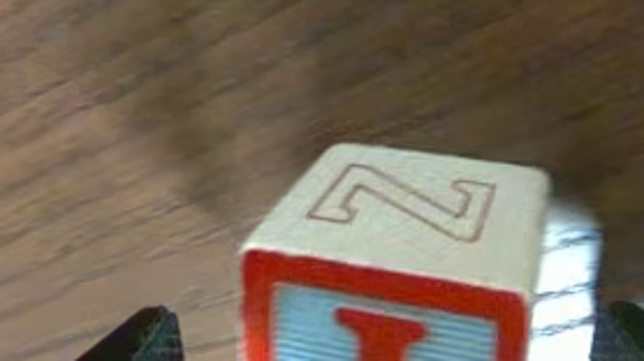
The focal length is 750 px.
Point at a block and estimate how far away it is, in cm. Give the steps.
Position in the image: (392, 253)
Edges: (244, 307), (524, 345)
Size in pixels = sqrt((524 - 244)^2 + (345 - 307)^2) = 283 px
Actual size ≈ 2.9 cm
Depth = focal length * actual size / size in pixels = 750 * 2.9 / 283 = 7.7 cm
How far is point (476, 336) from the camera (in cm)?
7.2
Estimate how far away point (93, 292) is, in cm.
12.3
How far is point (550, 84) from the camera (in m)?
0.09
